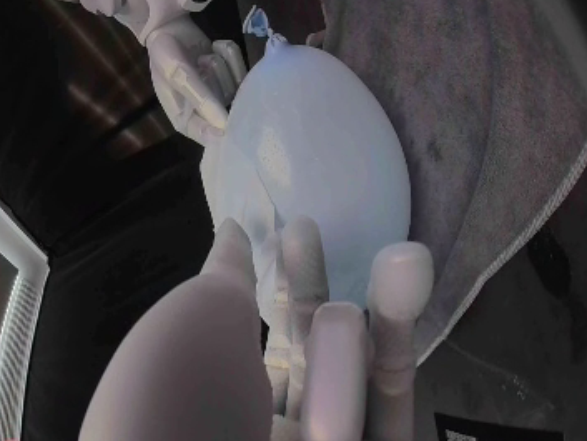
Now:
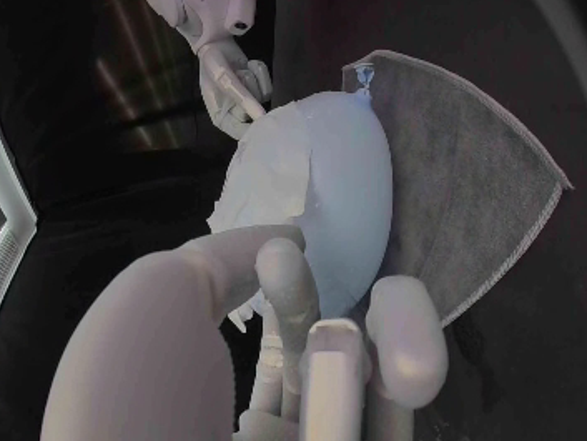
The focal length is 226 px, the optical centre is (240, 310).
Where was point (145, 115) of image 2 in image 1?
[127, 116]
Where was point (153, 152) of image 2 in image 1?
[145, 149]
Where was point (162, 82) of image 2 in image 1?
[134, 78]
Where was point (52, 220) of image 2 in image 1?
[62, 253]
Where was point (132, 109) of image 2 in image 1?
[112, 115]
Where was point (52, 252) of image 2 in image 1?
[69, 282]
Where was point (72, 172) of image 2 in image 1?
[70, 199]
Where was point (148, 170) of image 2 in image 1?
[144, 169]
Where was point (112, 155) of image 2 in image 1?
[104, 168]
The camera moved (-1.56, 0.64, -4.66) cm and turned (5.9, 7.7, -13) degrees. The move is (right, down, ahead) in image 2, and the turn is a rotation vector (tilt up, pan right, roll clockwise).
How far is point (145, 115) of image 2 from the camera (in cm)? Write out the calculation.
Same point in image 1: (127, 116)
Lens distortion: too large to triangulate
Estimated depth ≈ 90.7 cm
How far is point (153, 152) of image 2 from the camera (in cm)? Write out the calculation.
Same point in image 1: (145, 149)
Lens distortion: too large to triangulate
Estimated depth ≈ 106.7 cm
